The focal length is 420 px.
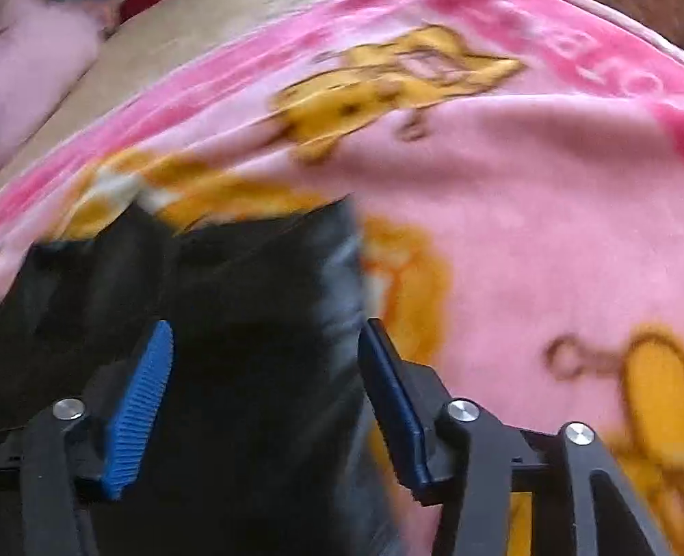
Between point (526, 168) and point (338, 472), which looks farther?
point (526, 168)

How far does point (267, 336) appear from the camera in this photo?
17.2 cm

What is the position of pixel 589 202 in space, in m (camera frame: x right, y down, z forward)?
(0.137, -0.035, 0.199)

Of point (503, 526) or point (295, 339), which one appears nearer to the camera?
point (503, 526)

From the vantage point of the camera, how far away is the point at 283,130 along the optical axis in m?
0.33

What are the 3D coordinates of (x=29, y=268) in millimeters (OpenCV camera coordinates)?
(-266, 0, 289)

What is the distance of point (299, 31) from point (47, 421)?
0.53 m

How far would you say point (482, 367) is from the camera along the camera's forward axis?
17.6cm

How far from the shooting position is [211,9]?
2.588 feet

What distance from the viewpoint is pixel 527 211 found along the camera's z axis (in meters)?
0.21

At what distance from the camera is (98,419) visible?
0.236 ft

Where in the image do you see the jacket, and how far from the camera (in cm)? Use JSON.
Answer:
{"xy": [241, 295], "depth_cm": 18.4}

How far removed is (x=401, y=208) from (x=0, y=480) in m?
0.23

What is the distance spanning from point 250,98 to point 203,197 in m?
0.14

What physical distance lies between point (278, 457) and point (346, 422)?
0.098 ft

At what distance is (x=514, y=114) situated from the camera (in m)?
0.24

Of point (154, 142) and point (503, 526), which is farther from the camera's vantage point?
point (154, 142)

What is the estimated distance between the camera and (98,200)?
0.37 meters
